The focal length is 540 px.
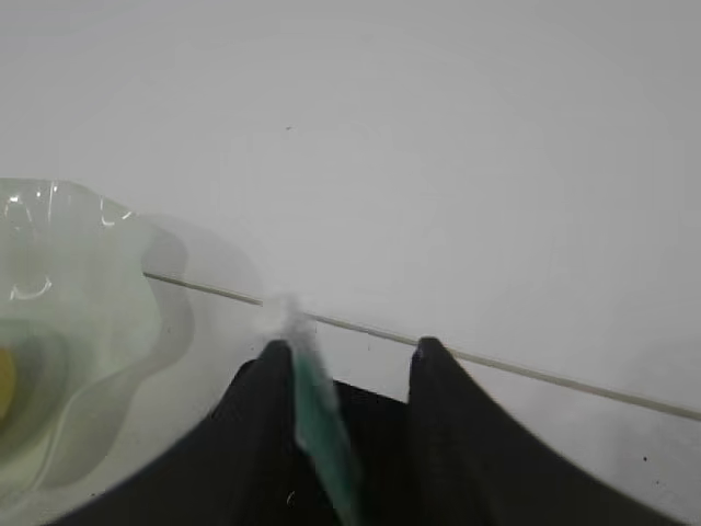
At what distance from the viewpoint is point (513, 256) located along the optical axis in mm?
318

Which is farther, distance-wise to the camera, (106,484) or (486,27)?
(486,27)

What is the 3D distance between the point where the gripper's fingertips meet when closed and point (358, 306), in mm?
181

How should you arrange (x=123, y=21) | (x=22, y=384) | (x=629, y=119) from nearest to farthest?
(x=22, y=384) → (x=629, y=119) → (x=123, y=21)

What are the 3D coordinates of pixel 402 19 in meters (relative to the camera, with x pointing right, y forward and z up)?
(0.052, 0.562, 0.232)

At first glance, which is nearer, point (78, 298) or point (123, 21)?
point (78, 298)

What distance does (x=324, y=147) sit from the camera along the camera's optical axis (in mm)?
412

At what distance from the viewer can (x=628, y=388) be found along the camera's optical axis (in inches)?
9.99

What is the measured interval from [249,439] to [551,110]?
405mm

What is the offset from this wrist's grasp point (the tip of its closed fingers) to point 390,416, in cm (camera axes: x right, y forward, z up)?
(1.2, 2.6, -2.2)

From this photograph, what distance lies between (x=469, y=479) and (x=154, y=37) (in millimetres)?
606

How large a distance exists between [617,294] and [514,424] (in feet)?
0.786

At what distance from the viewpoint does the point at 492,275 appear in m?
0.310

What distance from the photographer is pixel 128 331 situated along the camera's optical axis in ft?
0.883

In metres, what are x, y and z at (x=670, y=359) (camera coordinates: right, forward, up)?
(0.154, 0.262, -0.057)

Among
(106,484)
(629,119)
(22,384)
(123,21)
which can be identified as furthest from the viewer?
(123,21)

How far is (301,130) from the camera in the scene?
0.431 meters

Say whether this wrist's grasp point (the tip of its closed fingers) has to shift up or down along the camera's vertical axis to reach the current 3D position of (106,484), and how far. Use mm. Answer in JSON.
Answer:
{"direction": "down", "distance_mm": 83}

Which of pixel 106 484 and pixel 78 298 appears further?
pixel 78 298

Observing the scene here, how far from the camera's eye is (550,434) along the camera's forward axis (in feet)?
0.789

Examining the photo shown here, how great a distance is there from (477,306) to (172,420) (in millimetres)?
166

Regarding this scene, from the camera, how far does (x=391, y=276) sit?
12.41 inches

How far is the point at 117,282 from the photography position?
286 mm

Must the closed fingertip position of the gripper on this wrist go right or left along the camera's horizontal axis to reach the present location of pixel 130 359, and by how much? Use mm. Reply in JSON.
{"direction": "left", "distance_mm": 103}

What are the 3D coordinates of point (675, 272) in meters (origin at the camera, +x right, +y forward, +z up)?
(0.178, 0.300, -0.017)

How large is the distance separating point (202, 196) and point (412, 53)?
252 mm
